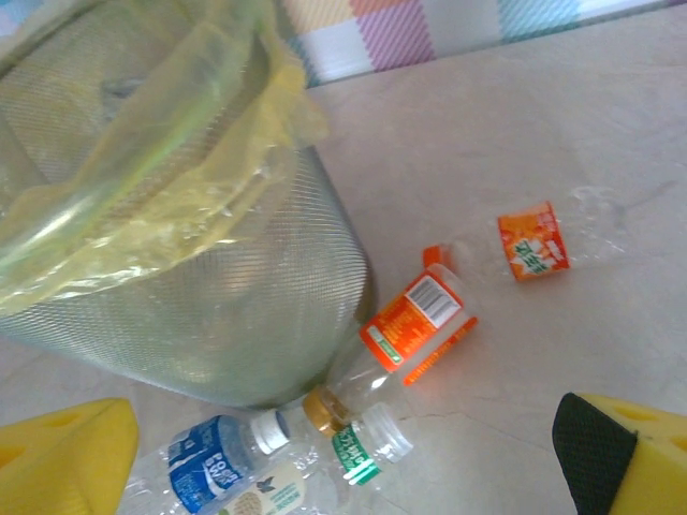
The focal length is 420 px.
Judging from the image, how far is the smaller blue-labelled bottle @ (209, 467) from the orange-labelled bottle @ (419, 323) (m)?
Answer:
roughly 0.193 metres
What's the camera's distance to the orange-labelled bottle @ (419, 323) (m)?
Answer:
About 0.313 metres.
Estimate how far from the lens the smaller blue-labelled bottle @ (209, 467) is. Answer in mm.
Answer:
Roughly 319 millimetres.
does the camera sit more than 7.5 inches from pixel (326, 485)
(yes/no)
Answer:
Yes.
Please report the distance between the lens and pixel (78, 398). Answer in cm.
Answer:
Roughly 49.3 centimetres.
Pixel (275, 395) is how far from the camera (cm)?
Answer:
The depth is 34.9 centimetres.
